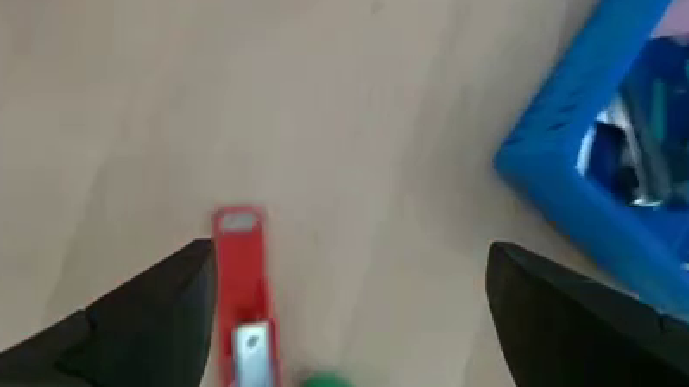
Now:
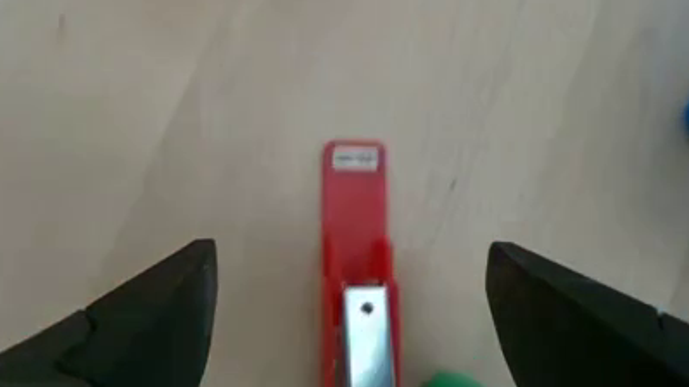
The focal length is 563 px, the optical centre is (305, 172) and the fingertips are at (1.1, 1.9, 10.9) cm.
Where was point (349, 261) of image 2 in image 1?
[236, 306]
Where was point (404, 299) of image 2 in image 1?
[282, 328]
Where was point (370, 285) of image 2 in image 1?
[254, 322]
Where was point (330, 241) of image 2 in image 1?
[221, 290]
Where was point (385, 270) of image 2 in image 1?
[265, 310]
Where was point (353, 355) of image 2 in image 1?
[243, 378]
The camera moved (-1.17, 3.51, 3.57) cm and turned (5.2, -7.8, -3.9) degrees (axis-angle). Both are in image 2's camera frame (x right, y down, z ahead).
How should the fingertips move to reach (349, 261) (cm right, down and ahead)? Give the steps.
Same point in image 1: (236, 306)
Lens distortion: small
With the camera's turn undone = (236, 306) rotated by (-5.2, 7.8, 3.9) degrees = (301, 357)
Shift in y = 357 - 261 = 96 px
Pixels from centre = 357 - 172 = 185 px
Depth = (focal length * move down - pixels from centre * move ahead) / shift = (563 * 3.51 - 185 * 3.57) / 96 = (1976.13 - 660.45) / 96 = 1315.68 / 96 = 13.7 cm
Right of the camera = (x - centre x) * depth / focal length = (349 - 305) * 13.7 / 563 = 1.1 cm
Down from the camera = (y - centre y) * depth / focal length = (261 - 172) * 13.7 / 563 = 2.2 cm
From the fingertips = (right, down, depth) - fingertips = (1.1, 2.2, 13.7) - (1.1, 1.9, 10.9) = (0.0, 0.3, 2.8) cm
If I closed now, would that point be between the fingertips? no
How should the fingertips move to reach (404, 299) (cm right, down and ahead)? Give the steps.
Same point in image 1: (282, 328)
Lens distortion: small
With the camera's turn undone = (282, 328) rotated by (-5.2, 7.8, 3.9) degrees = (347, 386)
Shift in y = 386 - 299 = 87 px
Pixels from centre = 386 - 172 = 214 px
Depth = (focal length * move down - pixels from centre * move ahead) / shift = (563 * 3.51 - 214 * 3.57) / 87 = (1976.13 - 763.98) / 87 = 1212.15 / 87 = 13.9 cm
Right of the camera = (x - centre x) * depth / focal length = (404 - 305) * 13.9 / 563 = 2.4 cm
Down from the camera = (y - centre y) * depth / focal length = (299 - 172) * 13.9 / 563 = 3.1 cm
From the fingertips = (right, down, depth) - fingertips = (2.4, 3.1, 13.9) - (1.1, 1.9, 10.9) = (1.3, 1.2, 3.0) cm
If I closed now, would that point be between the fingertips? no
